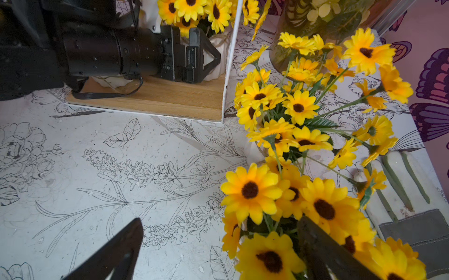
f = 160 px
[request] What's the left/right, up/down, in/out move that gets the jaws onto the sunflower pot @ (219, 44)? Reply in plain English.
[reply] 6 mm to the left, 100 mm up and 247 mm forward from the fingertips.
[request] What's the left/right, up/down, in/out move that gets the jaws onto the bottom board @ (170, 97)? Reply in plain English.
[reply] 101 mm to the left, 16 mm up and 244 mm forward from the fingertips.
